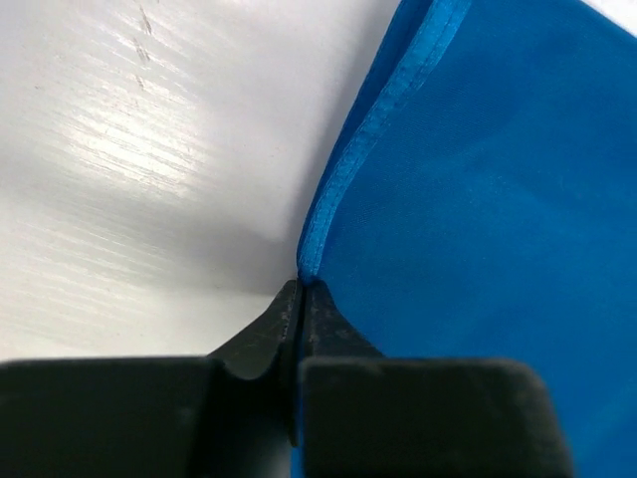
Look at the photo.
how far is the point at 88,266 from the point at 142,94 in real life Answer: 2.5in.
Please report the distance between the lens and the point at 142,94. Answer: 4.4in.
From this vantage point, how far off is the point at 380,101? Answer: 4.7in.
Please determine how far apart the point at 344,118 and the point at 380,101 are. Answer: 0.5in.
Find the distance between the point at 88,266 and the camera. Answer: 5.3in.
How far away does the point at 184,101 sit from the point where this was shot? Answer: 4.5in.
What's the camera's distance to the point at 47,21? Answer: 4.0in.
